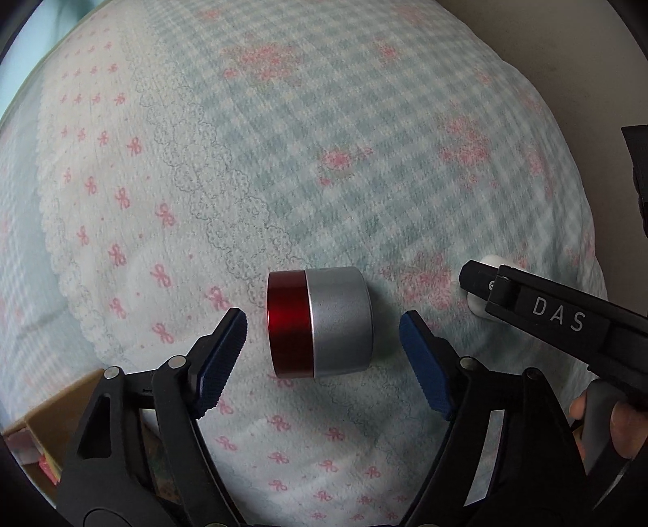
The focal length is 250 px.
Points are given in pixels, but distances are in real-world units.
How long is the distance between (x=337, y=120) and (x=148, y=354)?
0.193m

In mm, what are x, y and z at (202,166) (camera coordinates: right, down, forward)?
(-72, -49, 130)

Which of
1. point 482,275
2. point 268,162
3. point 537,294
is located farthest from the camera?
point 268,162

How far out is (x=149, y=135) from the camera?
125 millimetres

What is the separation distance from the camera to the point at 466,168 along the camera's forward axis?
0.484 feet

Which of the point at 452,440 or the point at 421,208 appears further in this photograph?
the point at 421,208

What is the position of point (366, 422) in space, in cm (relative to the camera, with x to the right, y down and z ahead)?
(2.8, 11.8, 13.8)

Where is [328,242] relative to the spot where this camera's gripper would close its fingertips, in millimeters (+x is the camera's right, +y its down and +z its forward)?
(2, -38, 8)

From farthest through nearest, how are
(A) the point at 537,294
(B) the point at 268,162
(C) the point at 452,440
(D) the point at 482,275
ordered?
(B) the point at 268,162 → (D) the point at 482,275 → (A) the point at 537,294 → (C) the point at 452,440

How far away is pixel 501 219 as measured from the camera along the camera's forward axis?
15.0 centimetres

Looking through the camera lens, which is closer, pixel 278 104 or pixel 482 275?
pixel 482 275

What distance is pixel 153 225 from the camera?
0.412 ft

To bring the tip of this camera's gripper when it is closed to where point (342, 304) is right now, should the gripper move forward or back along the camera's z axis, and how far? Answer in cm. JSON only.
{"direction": "back", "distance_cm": 3.5}

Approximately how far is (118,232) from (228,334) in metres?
0.109

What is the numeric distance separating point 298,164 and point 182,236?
0.260 feet

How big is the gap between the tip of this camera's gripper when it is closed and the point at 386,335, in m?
0.042

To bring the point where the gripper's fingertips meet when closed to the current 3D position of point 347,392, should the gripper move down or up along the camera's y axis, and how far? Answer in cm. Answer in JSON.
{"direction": "down", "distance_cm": 5.5}

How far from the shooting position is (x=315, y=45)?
0.139 meters

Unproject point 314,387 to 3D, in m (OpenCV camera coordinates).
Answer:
(-0.007, 0.085, 0.136)

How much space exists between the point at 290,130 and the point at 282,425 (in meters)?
0.186

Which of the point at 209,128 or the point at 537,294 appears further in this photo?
the point at 209,128

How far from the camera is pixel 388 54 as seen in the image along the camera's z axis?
0.145 m

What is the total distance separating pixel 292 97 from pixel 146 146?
10.3 cm

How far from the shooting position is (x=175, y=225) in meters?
0.127

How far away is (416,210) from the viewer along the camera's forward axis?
5.67 inches

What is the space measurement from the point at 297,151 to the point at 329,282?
81mm

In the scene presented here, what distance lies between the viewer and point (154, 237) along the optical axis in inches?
4.95
